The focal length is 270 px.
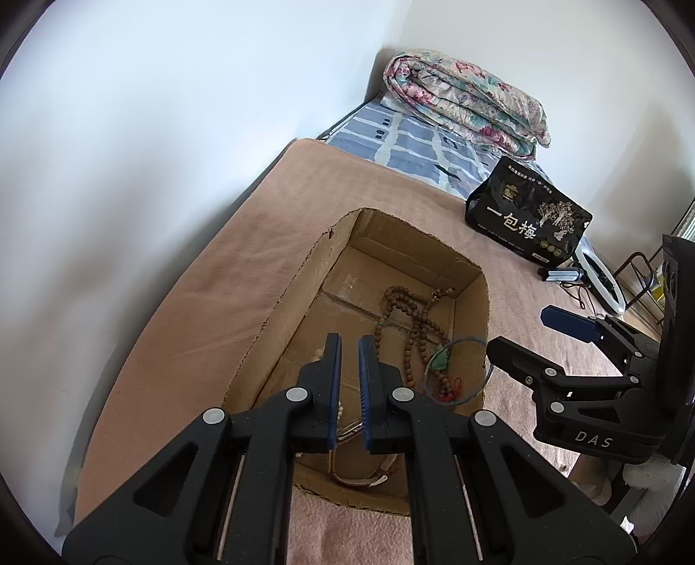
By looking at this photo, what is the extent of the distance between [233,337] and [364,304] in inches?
5.33

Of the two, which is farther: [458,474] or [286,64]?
[286,64]

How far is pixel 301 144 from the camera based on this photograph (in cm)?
44.4

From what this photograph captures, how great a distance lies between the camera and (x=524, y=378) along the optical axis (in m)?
0.116

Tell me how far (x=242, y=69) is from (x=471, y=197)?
1.424 feet

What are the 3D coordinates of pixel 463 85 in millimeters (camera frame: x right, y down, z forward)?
(430, -708, 753)

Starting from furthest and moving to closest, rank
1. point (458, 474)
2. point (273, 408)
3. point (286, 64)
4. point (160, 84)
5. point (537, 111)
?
point (537, 111) > point (286, 64) > point (160, 84) > point (273, 408) > point (458, 474)

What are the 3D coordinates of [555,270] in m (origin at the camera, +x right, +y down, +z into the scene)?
(0.407, -0.007, 0.412)

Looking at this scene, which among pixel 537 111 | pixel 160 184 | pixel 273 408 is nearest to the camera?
pixel 273 408

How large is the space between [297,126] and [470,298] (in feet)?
1.384

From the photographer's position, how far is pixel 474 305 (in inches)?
10.53

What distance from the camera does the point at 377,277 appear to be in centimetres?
30.5

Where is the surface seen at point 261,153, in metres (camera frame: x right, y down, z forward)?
(-0.132, -0.184, 0.365)

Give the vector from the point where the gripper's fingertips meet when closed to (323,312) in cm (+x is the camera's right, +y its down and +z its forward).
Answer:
(-2.4, 0.3, 13.1)

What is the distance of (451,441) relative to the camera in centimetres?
6.4

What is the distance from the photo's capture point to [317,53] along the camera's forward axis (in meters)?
0.360

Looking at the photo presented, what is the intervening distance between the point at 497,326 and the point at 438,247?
142 mm

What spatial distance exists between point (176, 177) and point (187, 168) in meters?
0.018

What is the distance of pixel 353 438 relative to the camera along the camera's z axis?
0.618 feet

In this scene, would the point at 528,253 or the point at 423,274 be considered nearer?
the point at 423,274

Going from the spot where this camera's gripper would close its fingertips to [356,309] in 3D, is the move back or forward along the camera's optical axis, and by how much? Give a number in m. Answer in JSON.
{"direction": "forward", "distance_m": 0.141}

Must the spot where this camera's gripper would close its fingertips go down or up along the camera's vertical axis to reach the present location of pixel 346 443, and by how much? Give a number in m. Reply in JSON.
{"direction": "down", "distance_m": 0.101}

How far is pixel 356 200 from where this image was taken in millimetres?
404

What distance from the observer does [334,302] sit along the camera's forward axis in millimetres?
271

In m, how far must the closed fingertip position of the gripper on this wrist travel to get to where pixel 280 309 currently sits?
0.082

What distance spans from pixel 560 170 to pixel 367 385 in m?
1.878
